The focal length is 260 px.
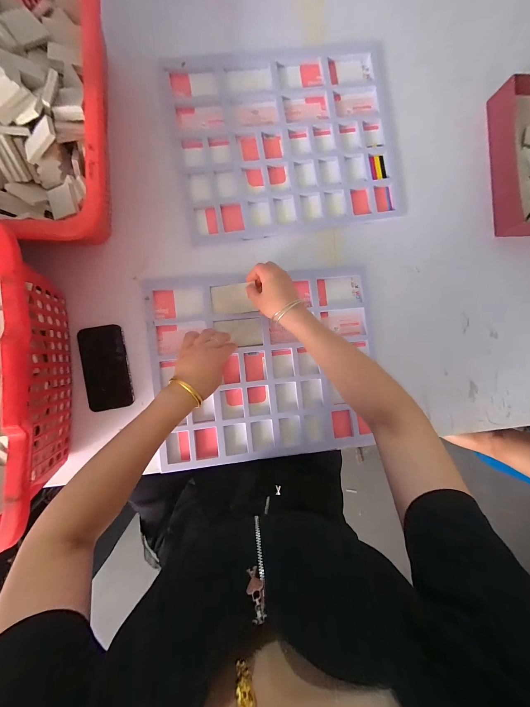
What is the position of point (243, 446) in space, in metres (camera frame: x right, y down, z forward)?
(-0.040, 0.174, 0.486)

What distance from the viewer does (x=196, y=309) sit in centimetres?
49.5

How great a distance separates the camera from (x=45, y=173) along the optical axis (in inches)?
15.13

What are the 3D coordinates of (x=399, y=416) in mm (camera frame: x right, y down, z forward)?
(166, 78, 321)

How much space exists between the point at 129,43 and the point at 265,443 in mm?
798

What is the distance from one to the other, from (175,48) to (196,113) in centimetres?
14.4

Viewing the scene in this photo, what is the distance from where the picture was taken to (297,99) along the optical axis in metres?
0.525

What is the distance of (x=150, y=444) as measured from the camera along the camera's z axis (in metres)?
0.353

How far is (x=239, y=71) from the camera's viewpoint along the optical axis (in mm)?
498

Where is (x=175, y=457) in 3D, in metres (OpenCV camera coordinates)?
(-0.164, 0.190, 0.478)

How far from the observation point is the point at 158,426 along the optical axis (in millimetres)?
360

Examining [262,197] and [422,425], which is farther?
[262,197]

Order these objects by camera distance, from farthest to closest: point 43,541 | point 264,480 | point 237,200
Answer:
point 237,200 > point 264,480 > point 43,541

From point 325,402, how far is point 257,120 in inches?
22.27

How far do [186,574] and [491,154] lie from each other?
0.954 meters

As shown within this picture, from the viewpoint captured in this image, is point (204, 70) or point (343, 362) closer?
point (343, 362)

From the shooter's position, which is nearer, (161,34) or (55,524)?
(55,524)

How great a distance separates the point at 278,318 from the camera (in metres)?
0.408

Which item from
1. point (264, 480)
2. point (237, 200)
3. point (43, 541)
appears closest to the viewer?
point (43, 541)

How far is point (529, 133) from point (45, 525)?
3.533ft

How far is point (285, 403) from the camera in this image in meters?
0.498

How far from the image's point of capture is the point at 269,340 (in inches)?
19.65

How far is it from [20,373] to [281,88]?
66.0 centimetres
